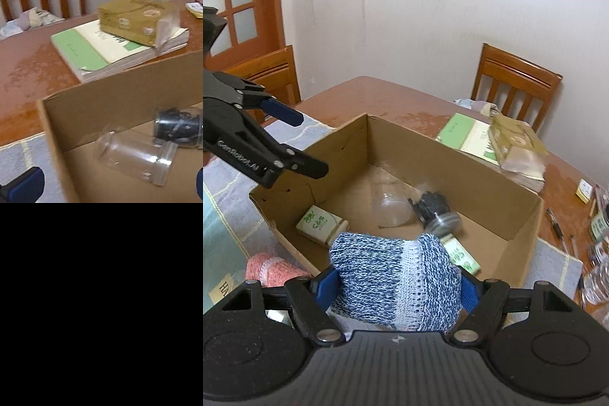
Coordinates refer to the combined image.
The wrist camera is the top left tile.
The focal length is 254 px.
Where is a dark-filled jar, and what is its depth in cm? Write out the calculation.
Position in the image: (183, 126)
Edges: (182, 147), (185, 108)
Apparent size = √((185 − 182)² + (147 − 108)²) = 39 px
Actual size ≈ 4.9 cm
Depth = focal length × actual size / apparent size = 254 × 4.9 / 39 = 31.9 cm
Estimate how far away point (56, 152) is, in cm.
20.9
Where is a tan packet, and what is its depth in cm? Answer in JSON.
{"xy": [137, 19], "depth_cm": 41.9}
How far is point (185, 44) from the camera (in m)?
0.492
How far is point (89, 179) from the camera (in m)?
0.302
